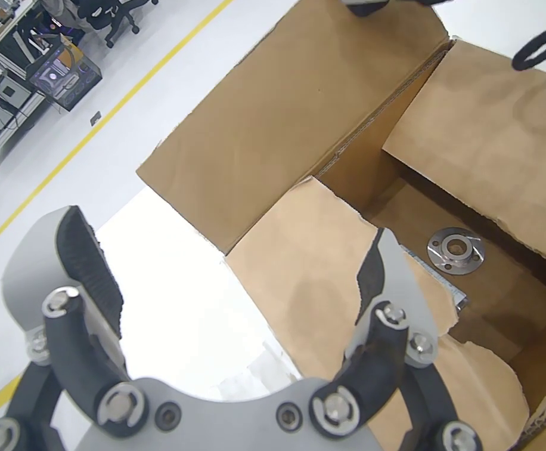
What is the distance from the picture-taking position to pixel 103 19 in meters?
2.272

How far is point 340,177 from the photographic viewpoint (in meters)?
0.317

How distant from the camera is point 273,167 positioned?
0.912 feet

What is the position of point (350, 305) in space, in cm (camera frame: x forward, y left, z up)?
(22.9, -5.9, -6.1)

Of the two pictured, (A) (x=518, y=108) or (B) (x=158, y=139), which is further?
(B) (x=158, y=139)

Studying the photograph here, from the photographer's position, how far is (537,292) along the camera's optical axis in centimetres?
30.5

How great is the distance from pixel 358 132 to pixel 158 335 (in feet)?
1.439

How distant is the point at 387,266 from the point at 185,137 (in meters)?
0.218

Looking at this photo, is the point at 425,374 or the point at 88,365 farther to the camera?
the point at 425,374

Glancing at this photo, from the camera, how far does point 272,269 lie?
0.266 meters

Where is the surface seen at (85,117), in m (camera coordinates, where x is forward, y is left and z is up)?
(2.135, 1.560, 0.902)

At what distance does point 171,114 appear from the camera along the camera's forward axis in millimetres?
1687

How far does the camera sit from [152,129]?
1.713 metres

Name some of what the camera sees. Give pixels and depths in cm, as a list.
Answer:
- round metal flange (455, 249): 34.0 cm

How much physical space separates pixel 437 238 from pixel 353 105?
0.610 ft

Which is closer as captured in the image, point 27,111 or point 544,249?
point 544,249

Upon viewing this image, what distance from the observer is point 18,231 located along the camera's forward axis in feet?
6.425

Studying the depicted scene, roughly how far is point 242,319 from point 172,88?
1.819 m
